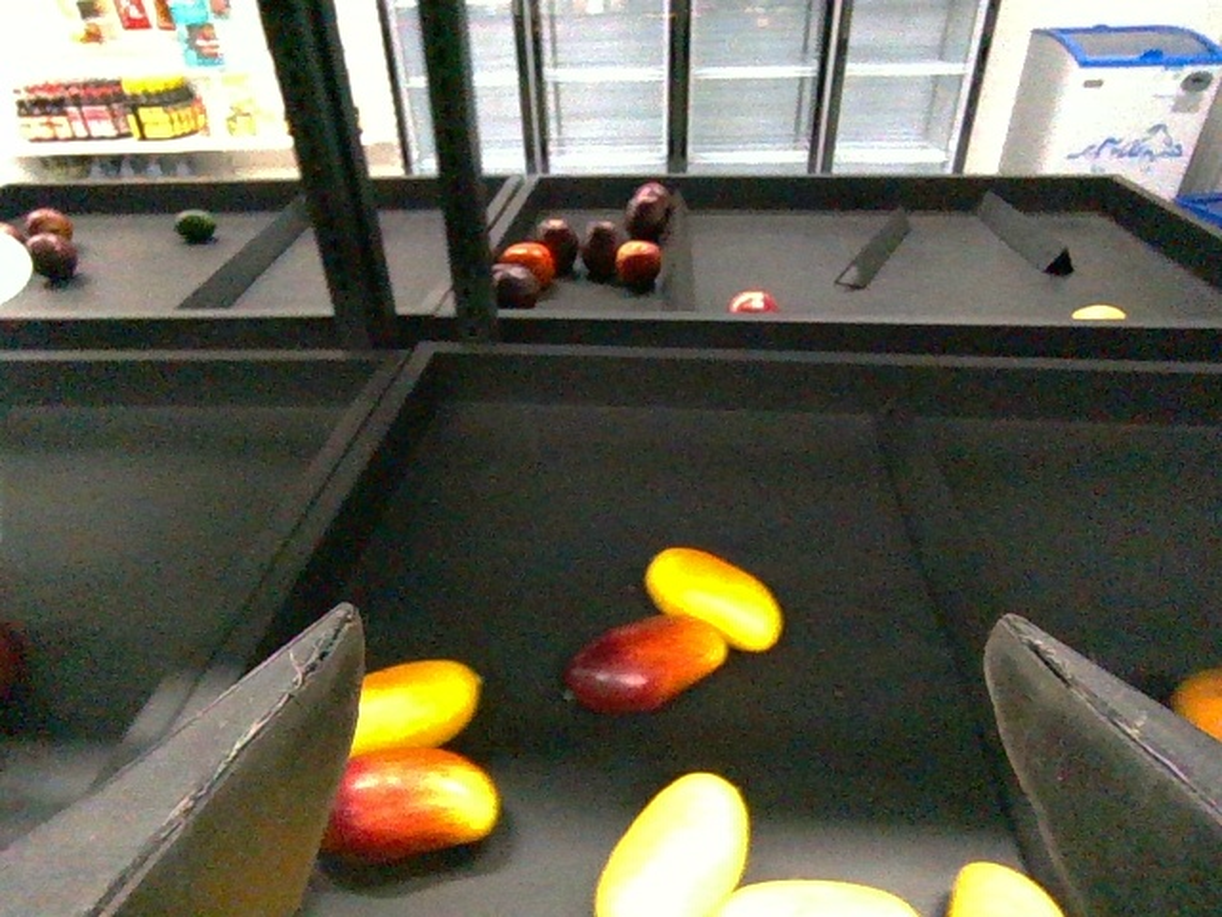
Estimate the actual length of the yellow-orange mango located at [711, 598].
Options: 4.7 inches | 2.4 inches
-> 4.7 inches
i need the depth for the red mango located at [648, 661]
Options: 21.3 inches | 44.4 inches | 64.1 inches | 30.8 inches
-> 21.3 inches
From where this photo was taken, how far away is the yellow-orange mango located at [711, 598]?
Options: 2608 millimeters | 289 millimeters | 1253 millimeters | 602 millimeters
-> 602 millimeters
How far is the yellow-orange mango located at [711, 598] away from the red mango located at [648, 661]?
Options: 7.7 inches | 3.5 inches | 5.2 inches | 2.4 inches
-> 3.5 inches
